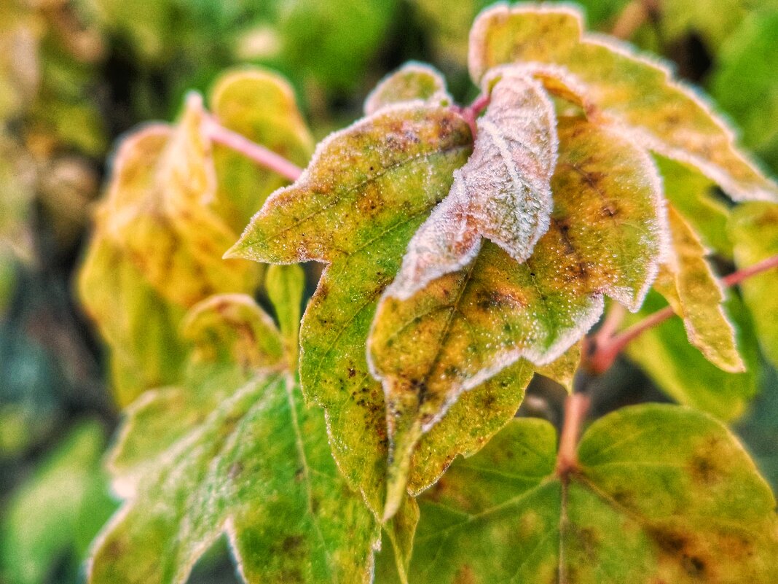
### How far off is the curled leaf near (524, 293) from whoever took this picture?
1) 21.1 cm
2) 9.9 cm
2)

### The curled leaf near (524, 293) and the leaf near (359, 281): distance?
2.2 cm

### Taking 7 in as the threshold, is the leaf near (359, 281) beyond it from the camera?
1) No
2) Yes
1)

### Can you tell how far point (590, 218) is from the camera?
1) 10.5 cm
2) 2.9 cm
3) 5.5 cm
1)

